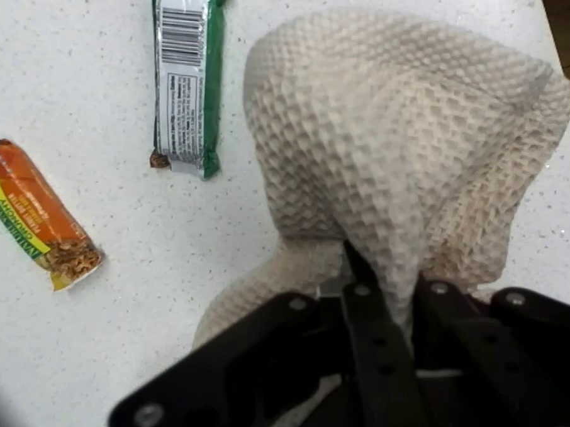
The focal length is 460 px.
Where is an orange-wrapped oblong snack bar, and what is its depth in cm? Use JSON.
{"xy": [45, 230], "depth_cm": 36.6}
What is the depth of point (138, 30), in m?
0.315
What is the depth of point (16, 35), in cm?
33.2
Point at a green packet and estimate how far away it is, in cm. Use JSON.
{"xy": [188, 19], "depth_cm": 28.4}
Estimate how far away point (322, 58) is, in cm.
14.1
